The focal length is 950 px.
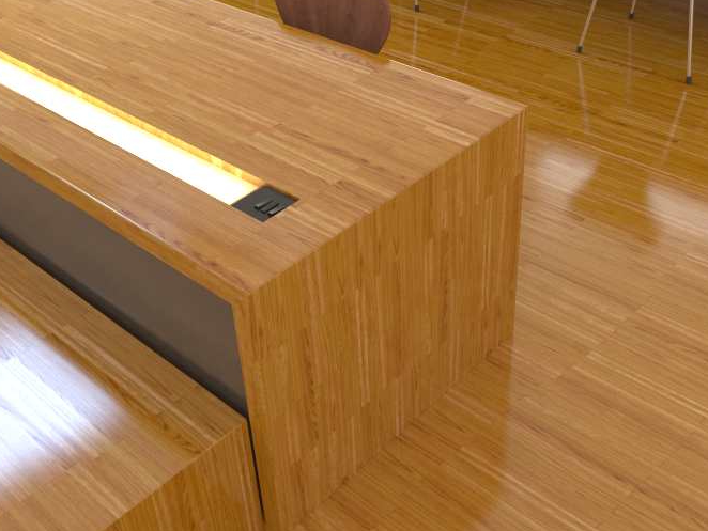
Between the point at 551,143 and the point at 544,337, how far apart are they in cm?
88

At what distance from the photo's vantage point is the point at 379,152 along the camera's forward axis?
178 centimetres

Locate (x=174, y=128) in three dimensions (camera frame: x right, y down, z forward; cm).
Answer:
(-36, -28, 189)

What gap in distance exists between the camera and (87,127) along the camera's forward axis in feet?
6.44

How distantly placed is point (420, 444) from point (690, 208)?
1.12 m

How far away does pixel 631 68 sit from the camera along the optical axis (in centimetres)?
329

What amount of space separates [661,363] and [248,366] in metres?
1.04

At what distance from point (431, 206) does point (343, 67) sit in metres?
0.47

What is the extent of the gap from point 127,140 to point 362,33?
0.66m

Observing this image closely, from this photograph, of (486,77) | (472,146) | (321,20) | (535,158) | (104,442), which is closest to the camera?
(104,442)

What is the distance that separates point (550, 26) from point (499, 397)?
1.97 m

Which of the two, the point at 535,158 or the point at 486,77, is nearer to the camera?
the point at 535,158

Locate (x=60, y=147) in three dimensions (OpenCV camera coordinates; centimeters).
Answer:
(-59, -23, 186)

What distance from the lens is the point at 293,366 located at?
5.38 feet

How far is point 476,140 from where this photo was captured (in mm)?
1802

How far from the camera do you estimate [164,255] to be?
5.28 feet

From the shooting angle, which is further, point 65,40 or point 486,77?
point 486,77

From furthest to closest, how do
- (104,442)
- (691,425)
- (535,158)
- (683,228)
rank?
(535,158) → (683,228) → (691,425) → (104,442)

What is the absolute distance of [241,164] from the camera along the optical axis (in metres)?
1.77

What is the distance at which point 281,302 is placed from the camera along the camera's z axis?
1543 mm

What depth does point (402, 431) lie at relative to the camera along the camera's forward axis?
2042 millimetres

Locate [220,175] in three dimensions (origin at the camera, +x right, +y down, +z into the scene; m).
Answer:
(-0.25, -0.17, 1.79)
